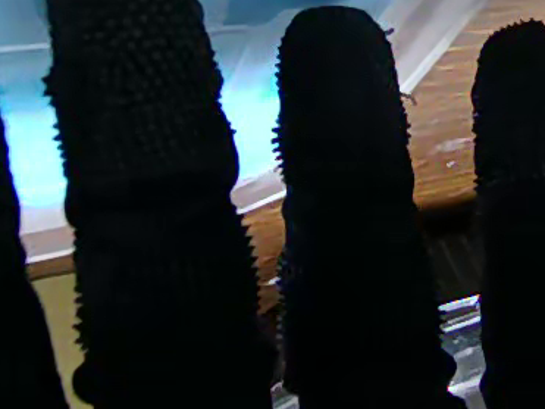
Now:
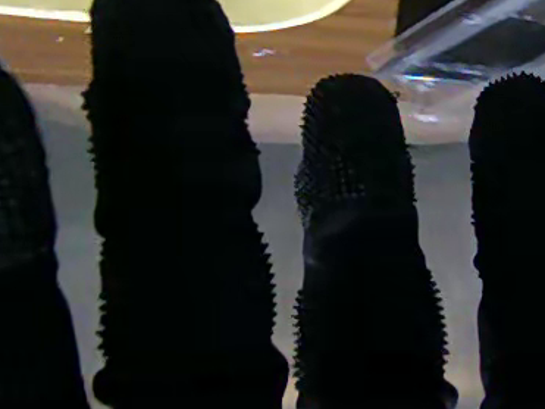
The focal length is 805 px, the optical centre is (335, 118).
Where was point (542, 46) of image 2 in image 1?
hidden
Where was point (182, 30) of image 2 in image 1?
on the gripper
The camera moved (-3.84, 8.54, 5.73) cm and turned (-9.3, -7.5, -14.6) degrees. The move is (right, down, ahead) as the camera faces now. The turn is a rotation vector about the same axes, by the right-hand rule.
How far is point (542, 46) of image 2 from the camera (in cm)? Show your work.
Same point in image 1: hidden, so can't triangulate
Depth ≈ 26.4 cm
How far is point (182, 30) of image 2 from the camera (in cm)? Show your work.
Same point in image 1: it moves with the camera, so can't triangulate
Depth ≈ 8.0 cm
